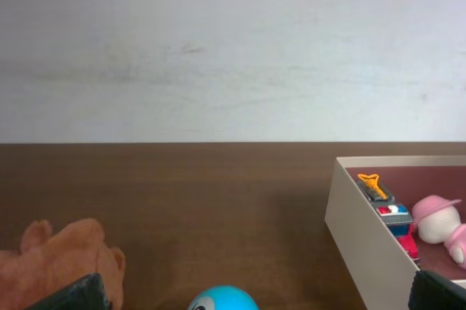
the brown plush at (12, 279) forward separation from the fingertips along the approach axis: 9.6 cm
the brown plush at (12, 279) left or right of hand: left
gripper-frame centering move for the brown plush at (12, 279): left 17.6 cm, down 9.1 cm
